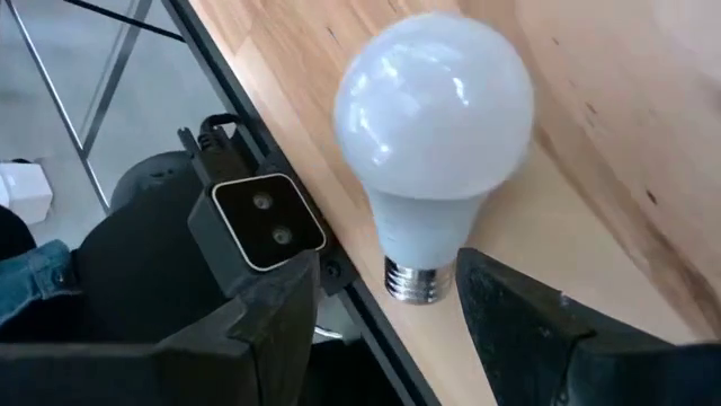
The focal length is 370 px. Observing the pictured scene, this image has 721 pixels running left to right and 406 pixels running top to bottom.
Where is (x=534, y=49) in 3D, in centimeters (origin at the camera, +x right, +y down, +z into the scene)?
(5.7, -4.8, 11.7)

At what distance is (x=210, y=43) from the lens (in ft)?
0.689

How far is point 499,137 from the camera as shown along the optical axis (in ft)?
0.314

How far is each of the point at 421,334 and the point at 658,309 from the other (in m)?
0.086

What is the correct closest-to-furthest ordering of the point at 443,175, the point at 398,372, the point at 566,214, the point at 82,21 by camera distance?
the point at 443,175 → the point at 566,214 → the point at 398,372 → the point at 82,21

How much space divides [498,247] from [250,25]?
0.520ft

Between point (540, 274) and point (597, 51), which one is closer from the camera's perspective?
point (597, 51)

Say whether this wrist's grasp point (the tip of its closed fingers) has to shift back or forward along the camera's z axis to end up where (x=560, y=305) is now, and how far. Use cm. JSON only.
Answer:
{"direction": "back", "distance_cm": 4.2}

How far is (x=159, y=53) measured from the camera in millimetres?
1441

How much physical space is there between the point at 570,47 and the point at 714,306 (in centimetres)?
8.6

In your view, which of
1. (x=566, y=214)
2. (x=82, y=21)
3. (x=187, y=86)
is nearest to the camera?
(x=566, y=214)

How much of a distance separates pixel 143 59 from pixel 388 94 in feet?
5.797

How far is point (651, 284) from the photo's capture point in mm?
111

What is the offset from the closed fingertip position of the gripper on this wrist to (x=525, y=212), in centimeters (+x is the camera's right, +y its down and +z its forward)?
(4.8, -1.4, 1.9)

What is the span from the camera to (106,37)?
1645 mm

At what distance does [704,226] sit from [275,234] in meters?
0.144

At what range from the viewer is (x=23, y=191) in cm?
209.7

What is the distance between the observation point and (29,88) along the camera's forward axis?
7.145 feet

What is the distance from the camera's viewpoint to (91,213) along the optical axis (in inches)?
79.62

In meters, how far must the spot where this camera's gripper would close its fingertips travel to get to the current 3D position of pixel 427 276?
0.026

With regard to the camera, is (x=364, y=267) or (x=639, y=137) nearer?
(x=639, y=137)

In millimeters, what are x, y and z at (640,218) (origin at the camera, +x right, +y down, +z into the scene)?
(86, 6, 110)

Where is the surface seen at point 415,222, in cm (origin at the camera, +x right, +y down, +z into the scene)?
(1.7, 0.7, 11.1)

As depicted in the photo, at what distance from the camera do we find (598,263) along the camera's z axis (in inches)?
4.66

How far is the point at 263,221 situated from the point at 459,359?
10.2 centimetres

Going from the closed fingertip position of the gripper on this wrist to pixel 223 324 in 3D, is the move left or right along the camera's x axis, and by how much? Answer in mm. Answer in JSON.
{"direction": "left", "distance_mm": 33}

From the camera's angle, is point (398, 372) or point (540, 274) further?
point (398, 372)
